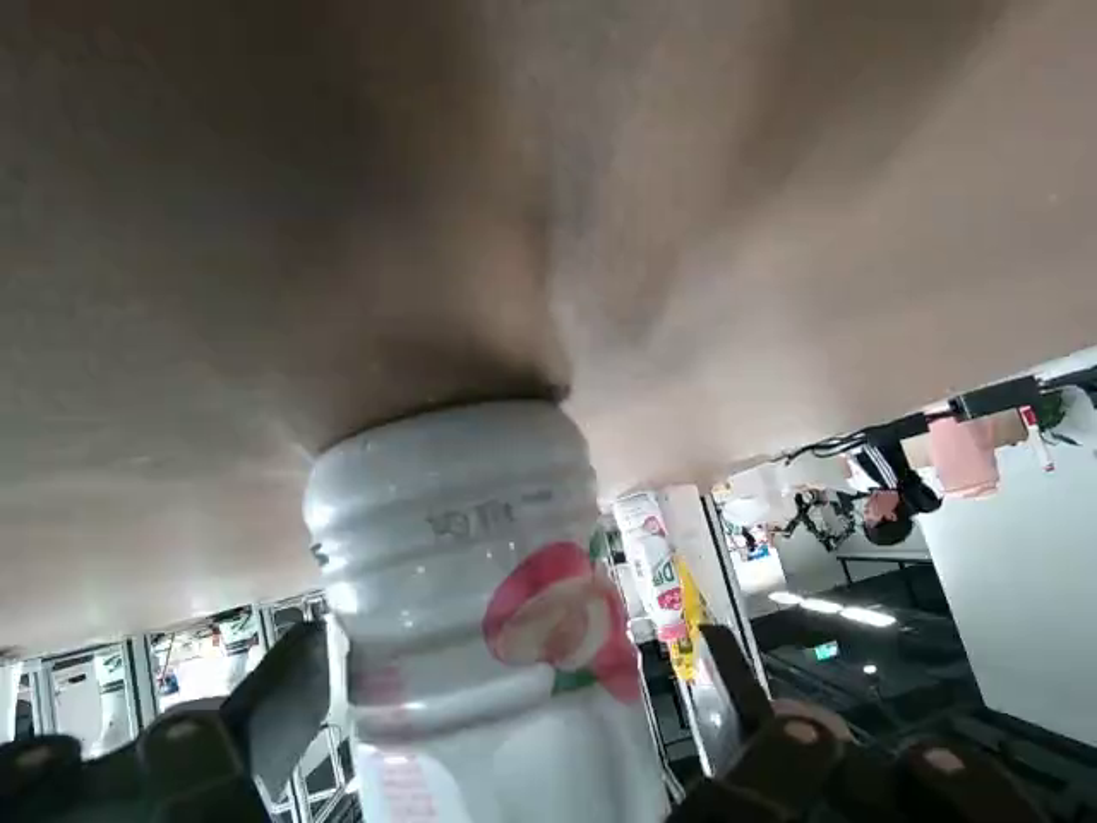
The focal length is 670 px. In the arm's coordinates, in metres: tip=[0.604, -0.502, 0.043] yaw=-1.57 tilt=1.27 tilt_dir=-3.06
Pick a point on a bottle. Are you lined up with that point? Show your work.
Bottle: at (463, 619)
Going straight down, the gripper lands at: (464, 437)
Error right in the image ≈ -0.004 m
Error up in the image ≈ 0.040 m, ignoring height (the point only appears below the landing spot because of the viewpoint)
Image right, in the arm's axes = (cos(yaw), sin(yaw)) = (cos(-1.57), sin(-1.57)) = (0.001, -1.000)
Image up, in the arm's axes = (-sin(yaw), cos(yaw)) = (1.000, 0.001)
Move = error right · image right + error up · image up = -0.004 · (0.001, -1.000) + 0.040 · (1.000, 0.001) = (0.040, 0.004) m
Target = tip + move = (0.604, -0.502) + (0.040, 0.004) = (0.644, -0.498) m
Distance to move = √(0.040² + 0.004²) = 0.040 m
Lined up (within 0.02 m)? 0.040 ≥ 0.02, so no
